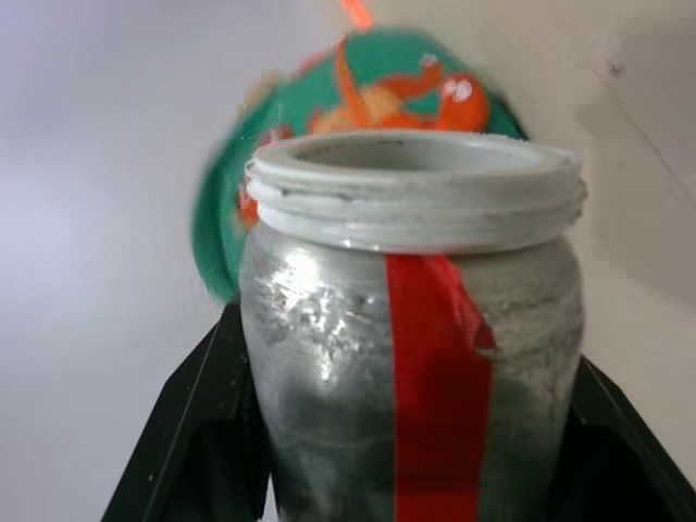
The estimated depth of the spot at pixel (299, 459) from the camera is 0.06 m.
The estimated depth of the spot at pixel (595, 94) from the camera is 0.22 m.
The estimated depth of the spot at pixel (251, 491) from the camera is 0.06 m.
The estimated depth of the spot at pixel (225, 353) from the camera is 0.07 m.
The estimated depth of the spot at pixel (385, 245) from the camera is 0.06 m.
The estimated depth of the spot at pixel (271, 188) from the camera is 0.06 m.
